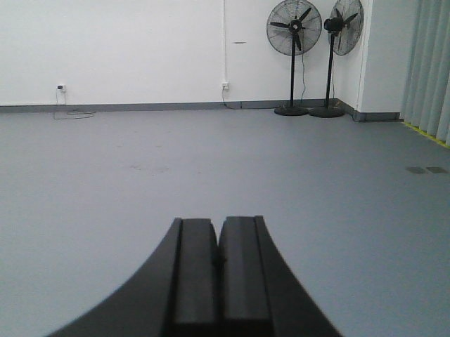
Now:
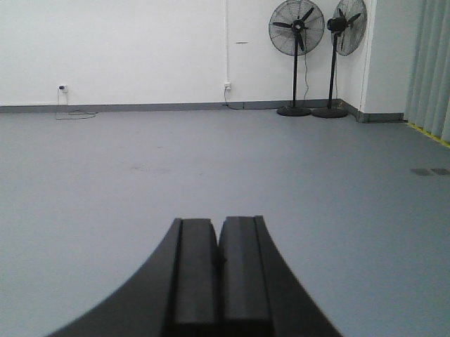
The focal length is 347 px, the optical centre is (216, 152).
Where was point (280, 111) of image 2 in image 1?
[277, 110]
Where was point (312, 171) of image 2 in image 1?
[309, 170]
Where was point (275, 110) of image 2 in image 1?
[272, 110]
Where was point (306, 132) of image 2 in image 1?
[304, 131]
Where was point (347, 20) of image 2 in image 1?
[344, 20]
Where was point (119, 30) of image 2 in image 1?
[118, 30]
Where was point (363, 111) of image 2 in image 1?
[359, 111]
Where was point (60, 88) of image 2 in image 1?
[59, 87]
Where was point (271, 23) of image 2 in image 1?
[269, 23]
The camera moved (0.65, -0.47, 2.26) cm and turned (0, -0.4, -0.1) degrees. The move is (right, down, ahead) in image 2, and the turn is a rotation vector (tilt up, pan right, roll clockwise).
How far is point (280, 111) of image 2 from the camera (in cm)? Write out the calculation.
Match in image 1: (277, 110)
Lens distortion: small
Corrected for the turn = (277, 110) rotated by (0, 0.4, 0.1) degrees = (280, 110)
Disparity in y = 110 - 111 = -1 px, too small to triangulate
Estimated depth: about 402.2 cm
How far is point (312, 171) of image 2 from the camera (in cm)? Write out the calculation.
Match in image 1: (309, 170)
Lens distortion: small
Corrected for the turn = (309, 170) rotated by (0, 0.4, 0.1) degrees = (312, 170)
Disparity in y = 170 - 171 = -1 px, too small to triangulate
Estimated depth: about 244.7 cm
